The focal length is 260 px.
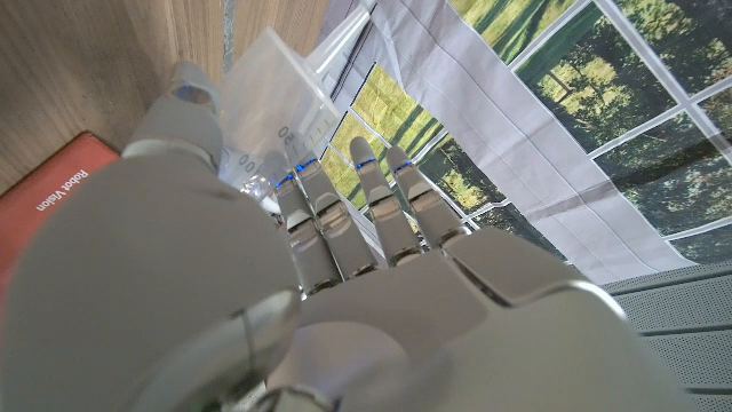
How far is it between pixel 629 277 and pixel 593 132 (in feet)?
1.026

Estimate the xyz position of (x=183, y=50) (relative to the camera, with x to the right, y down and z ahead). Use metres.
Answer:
(-0.192, -0.161, 0.278)

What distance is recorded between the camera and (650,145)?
388mm

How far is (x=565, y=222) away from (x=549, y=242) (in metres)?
0.060

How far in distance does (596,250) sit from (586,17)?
0.398m

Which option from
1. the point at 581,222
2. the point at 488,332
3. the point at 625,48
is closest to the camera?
the point at 488,332

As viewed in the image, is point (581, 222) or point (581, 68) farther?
point (581, 222)

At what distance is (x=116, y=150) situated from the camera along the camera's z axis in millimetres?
283

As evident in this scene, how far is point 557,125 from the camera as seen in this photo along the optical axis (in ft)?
1.409

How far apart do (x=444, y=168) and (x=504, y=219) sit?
17.5cm

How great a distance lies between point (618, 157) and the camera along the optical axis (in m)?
0.415

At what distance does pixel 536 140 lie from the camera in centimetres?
45.5

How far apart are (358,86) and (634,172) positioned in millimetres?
507

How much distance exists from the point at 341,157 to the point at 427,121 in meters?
0.262

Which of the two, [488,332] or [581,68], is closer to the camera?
[488,332]

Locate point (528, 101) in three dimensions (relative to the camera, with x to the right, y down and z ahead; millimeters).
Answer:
(281, -169, 427)

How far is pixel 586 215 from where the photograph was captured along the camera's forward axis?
0.488 meters

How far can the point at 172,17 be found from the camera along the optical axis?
0.245 m

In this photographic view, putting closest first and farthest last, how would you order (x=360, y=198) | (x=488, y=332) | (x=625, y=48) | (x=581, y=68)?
1. (x=488, y=332)
2. (x=625, y=48)
3. (x=581, y=68)
4. (x=360, y=198)

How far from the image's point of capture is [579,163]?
1.460ft

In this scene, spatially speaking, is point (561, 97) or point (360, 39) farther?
point (360, 39)

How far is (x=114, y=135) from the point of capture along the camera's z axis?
0.270m

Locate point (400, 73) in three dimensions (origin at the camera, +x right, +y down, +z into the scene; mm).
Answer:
(79, -246, 498)
